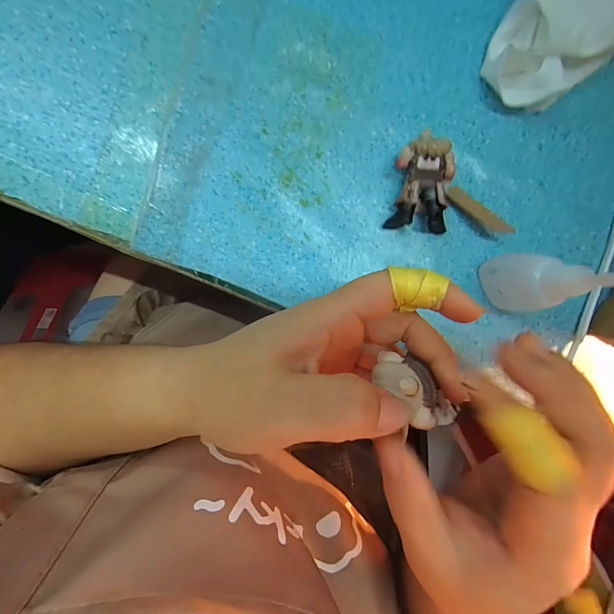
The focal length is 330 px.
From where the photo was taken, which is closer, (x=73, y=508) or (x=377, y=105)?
(x=73, y=508)

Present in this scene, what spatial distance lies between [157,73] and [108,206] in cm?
8.5

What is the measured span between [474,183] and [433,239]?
0.145 feet

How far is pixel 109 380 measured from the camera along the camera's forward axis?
160mm

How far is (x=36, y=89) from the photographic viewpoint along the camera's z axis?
0.647 feet

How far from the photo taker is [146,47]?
198 millimetres

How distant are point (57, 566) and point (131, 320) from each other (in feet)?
0.929

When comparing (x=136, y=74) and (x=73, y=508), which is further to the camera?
(x=136, y=74)

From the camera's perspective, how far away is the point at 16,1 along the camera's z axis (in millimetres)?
192

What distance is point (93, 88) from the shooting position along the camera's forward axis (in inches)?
7.78

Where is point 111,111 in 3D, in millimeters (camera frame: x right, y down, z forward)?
(-119, -118, 199)

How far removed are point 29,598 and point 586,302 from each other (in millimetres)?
323

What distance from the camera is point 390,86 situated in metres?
0.205

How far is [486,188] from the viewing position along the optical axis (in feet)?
0.696

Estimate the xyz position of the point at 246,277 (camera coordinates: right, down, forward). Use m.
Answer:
(-0.039, -0.019, 0.211)

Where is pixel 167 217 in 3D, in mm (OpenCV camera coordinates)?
(-87, -56, 205)

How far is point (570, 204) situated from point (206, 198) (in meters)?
0.234

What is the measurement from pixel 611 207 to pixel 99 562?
1.107 feet

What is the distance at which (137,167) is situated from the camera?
203 mm

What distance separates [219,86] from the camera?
200 mm
